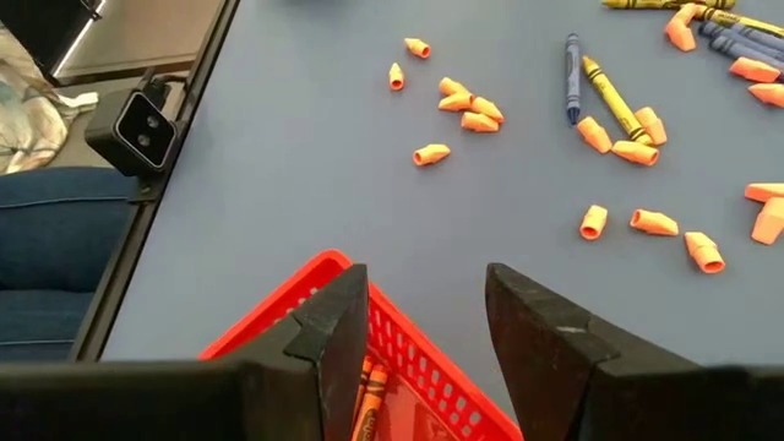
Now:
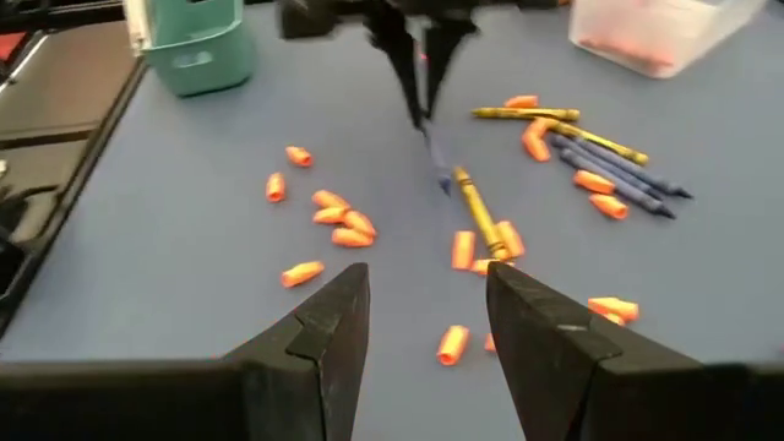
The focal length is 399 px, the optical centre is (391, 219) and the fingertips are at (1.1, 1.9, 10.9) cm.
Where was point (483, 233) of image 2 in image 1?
[621, 120]
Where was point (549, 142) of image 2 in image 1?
[697, 31]
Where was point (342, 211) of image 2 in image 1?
[468, 97]
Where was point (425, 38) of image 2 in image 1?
out of view
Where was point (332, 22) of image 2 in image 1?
out of view
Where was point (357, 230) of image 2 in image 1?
[485, 115]
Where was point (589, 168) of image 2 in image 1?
[750, 56]
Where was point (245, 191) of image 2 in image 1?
[365, 83]
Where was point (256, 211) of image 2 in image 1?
[378, 100]
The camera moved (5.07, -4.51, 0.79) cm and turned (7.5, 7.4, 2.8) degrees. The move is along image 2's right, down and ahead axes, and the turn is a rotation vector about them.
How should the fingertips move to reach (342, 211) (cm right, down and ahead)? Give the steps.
Same point in image 1: (468, 97)
Lens distortion: small
Without the rotation = (468, 97) rotated by (-7.5, -7.4, -2.8) degrees = (409, 151)
Parallax in x = 409 - 342 = 67 px
Pixels from centre = 409 - 391 = 18 px
Depth = (focal length * move right - pixels from centre * move ahead) / parallax = (399 * 5.07 - 18 * 0.79) / 67 = (2022.93 - 14.22) / 67 = 2008.71 / 67 = 30.0 cm
Right of the camera = (x - centre x) * depth / focal length = (342 - 391) * 30.0 / 399 = -3.7 cm
Down from the camera = (y - centre y) * depth / focal length = (211 - 219) * 30.0 / 399 = -0.6 cm
Offset = (right, down, depth) - fingertips = (-3.7, -0.6, 30.0) - (1.1, 1.9, 10.9) = (-4.8, -2.5, 19.1) cm
If I closed now, would that point be between the fingertips? no
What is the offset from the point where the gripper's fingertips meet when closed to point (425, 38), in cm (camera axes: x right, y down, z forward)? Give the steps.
Same point in image 1: out of view, so can't triangulate
Estimated depth: about 28.6 cm
Right of the camera = (x - centre x) * depth / focal length = (425 - 391) * 28.6 / 399 = 2.4 cm
Down from the camera = (y - centre y) * depth / focal length = (38 - 219) * 28.6 / 399 = -13.0 cm
Offset = (right, down, depth) - fingertips = (2.4, -13.0, 28.6) - (1.1, 1.9, 10.9) = (1.3, -14.9, 17.7) cm
If I closed now, would that point be between the fingertips? no
